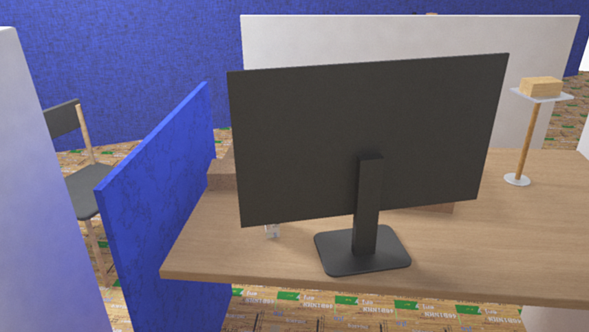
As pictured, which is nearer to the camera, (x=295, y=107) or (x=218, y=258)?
(x=295, y=107)

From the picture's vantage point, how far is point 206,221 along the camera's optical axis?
1.197 m

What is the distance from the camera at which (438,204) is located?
3.956 ft

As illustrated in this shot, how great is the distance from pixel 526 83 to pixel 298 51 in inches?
35.89

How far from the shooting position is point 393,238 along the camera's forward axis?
43.31 inches

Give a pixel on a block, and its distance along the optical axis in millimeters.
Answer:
[541,86], 1174 millimeters

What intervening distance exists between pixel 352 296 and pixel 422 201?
47.81 inches

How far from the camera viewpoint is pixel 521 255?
1051 millimetres

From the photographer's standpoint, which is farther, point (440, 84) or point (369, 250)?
point (369, 250)

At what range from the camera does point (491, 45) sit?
169.0 centimetres

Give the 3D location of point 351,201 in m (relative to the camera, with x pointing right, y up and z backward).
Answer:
(0.135, -0.084, -0.991)

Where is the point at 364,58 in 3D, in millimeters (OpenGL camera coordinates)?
(297, 455, -1773)

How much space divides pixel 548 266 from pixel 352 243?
47.4 centimetres

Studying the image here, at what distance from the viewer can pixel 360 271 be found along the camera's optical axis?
0.996 metres

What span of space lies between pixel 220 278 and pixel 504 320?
5.122 feet

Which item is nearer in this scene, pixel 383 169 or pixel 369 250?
pixel 383 169

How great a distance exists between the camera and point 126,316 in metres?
2.014

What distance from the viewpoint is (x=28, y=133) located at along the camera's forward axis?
3.913ft

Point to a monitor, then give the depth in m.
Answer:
(361, 146), 0.925 m
